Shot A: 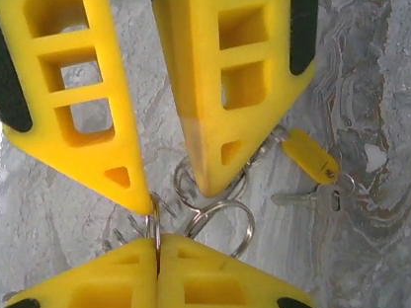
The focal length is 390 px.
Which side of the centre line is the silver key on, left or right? right
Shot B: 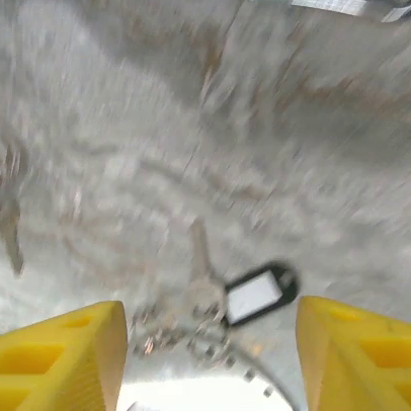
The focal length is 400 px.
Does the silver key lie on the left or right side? left
